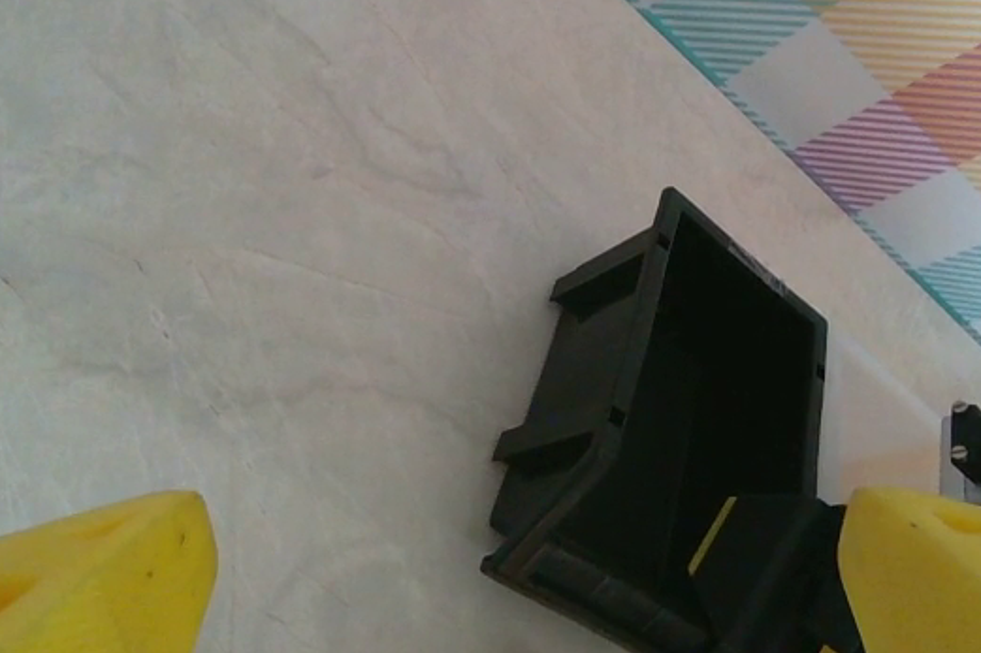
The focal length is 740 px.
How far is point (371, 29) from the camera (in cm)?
38.1
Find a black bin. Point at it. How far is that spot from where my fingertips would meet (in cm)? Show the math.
Where the fingertips would meet: pixel (526, 528), depth: about 9.3 cm
Black bin: pixel (678, 392), depth: about 41.0 cm
Ahead = object depth - fingertip depth = 41.0 - 9.3 = 31.7 cm
Right of the fingertips: about 8.7 cm
Down from the fingertips: about 4.4 cm
Straight-line distance = sqrt(ahead^2 + right^2 + down^2) = sqrt(31.7^2 + 8.7^2 + 4.4^2) = 33.2 cm
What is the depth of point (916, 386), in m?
0.579
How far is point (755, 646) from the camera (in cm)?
24.6
